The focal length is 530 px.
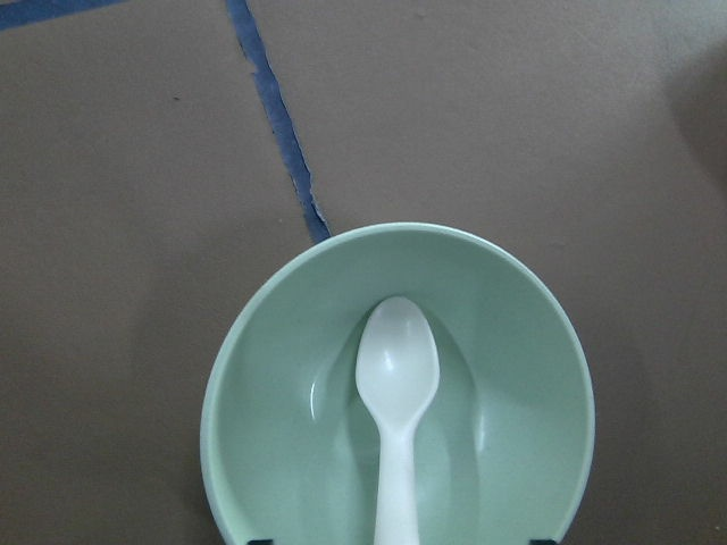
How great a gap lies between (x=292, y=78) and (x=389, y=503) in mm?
174

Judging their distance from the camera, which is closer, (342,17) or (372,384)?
(372,384)

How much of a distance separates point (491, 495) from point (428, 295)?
84mm

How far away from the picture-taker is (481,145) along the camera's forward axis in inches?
9.74

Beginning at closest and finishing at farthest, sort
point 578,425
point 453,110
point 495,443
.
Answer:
point 578,425 → point 495,443 → point 453,110

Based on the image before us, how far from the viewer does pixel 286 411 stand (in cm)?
20.5

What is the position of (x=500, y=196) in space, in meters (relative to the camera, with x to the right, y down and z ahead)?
(0.064, -0.037, 0.248)

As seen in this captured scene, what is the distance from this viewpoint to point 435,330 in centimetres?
22.3

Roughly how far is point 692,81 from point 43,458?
0.350m

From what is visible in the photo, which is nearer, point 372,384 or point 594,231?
point 372,384

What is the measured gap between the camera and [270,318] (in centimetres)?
17.7

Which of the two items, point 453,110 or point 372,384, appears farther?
point 453,110

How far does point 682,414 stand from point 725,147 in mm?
143

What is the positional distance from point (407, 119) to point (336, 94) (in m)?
0.034

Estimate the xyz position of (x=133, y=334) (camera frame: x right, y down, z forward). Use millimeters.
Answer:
(-91, 24, 209)

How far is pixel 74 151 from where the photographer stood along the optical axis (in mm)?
208

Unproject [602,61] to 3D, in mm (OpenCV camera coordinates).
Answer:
(120, -107, 265)

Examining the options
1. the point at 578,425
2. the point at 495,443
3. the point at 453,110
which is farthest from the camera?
the point at 453,110

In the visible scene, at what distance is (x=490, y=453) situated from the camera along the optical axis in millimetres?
218

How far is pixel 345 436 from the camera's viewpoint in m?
0.217

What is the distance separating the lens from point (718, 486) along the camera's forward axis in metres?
0.265

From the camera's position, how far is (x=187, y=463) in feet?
0.691

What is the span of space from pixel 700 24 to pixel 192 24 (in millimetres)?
261
